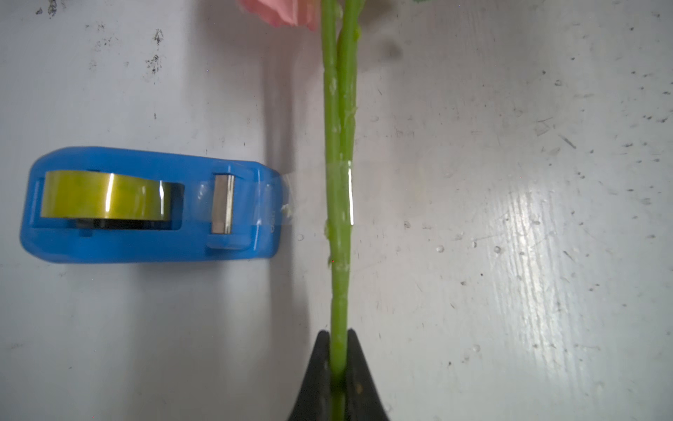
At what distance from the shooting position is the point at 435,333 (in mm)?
127

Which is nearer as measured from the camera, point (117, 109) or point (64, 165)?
point (64, 165)

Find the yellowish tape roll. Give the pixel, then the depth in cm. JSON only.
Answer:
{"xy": [106, 197], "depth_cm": 10.0}

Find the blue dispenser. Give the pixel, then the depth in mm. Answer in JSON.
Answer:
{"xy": [145, 204], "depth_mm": 110}

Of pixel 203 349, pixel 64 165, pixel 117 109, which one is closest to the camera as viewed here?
pixel 64 165

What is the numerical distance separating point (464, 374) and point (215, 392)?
14.2cm

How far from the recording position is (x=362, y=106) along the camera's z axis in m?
0.148

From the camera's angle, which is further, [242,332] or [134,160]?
[242,332]

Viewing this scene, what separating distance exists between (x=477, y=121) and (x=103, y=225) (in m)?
0.200

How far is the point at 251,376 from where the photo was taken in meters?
0.139

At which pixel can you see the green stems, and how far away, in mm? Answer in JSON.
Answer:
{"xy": [338, 255], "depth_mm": 73}

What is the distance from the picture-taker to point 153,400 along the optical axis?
0.477 ft

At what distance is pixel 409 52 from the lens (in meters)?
0.147

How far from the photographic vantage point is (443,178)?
0.136 meters

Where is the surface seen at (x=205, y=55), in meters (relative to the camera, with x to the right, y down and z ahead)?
(-0.093, -0.101, 0.169)

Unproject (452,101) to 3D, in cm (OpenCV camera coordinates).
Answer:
(7.0, -5.8, 14.0)

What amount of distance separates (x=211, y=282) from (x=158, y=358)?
2.18 inches

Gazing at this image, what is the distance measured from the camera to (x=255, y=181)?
12.2cm

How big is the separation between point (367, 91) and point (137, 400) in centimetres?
23.0

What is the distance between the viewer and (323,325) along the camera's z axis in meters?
0.136
